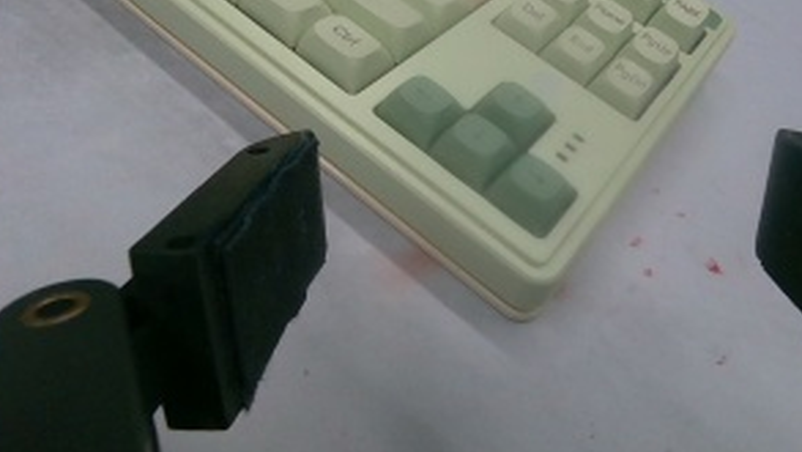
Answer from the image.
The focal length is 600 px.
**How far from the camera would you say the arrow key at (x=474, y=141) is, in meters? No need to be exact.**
About 0.16 m from the camera.

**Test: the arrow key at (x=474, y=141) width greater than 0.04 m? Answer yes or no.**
no

